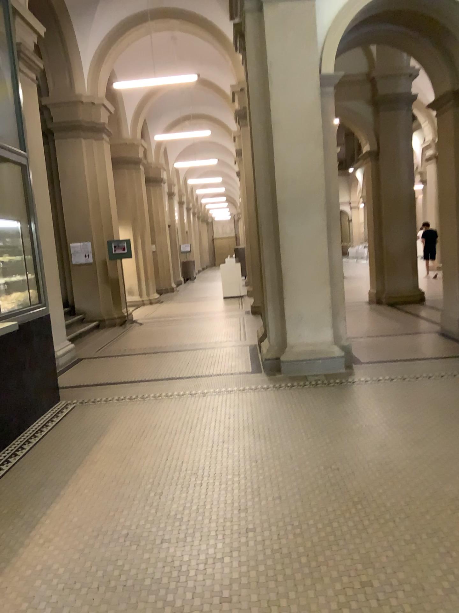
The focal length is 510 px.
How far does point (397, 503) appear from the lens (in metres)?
2.71

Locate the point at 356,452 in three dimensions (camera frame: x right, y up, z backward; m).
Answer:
(0.84, -0.99, -3.40)

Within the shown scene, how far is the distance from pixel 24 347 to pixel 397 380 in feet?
11.6

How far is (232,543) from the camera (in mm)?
2480

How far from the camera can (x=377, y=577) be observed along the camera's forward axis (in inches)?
84.6

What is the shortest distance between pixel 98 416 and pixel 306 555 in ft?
8.93

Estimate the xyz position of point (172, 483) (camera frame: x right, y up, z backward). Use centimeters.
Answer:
(-36, -112, -318)

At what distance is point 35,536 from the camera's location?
8.82 ft

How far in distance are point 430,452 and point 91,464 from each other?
7.54 ft

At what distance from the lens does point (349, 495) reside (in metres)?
2.83

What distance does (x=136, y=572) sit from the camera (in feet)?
7.60

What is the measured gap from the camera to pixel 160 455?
3.64m

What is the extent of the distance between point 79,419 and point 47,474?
110 centimetres

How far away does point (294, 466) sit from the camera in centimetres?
327

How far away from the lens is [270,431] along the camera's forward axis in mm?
3941

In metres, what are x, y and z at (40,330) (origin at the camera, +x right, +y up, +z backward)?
(-1.81, -0.25, -4.85)
